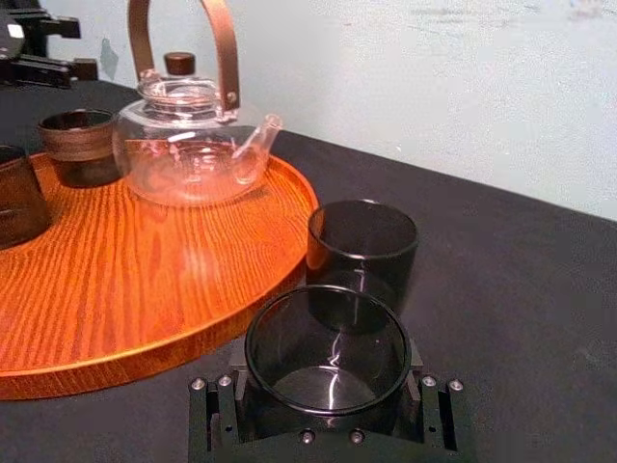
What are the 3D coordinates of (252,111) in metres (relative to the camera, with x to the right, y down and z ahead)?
(-0.053, -0.115, 0.347)

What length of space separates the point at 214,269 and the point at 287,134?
32.2cm

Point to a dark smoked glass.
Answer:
(328,350)

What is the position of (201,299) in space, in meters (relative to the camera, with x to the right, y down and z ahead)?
(-0.071, 0.041, 0.248)

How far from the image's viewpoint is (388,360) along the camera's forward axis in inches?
6.90

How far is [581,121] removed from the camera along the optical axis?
35.1 cm

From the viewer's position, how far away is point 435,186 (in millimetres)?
410

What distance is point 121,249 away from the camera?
11.51 inches

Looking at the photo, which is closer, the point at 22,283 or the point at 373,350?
the point at 373,350

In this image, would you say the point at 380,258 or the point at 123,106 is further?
the point at 123,106

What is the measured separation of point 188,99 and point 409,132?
26.3cm

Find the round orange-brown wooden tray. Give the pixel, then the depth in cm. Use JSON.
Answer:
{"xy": [126, 290], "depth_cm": 25.3}

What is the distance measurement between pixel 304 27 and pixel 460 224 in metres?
0.321

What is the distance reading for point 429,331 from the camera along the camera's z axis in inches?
9.23

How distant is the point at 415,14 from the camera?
0.397m

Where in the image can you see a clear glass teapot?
[188, 145]

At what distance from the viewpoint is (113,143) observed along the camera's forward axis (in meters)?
0.335

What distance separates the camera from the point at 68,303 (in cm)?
24.1

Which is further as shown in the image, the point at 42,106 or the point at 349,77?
the point at 42,106

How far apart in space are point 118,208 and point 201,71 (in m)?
0.368
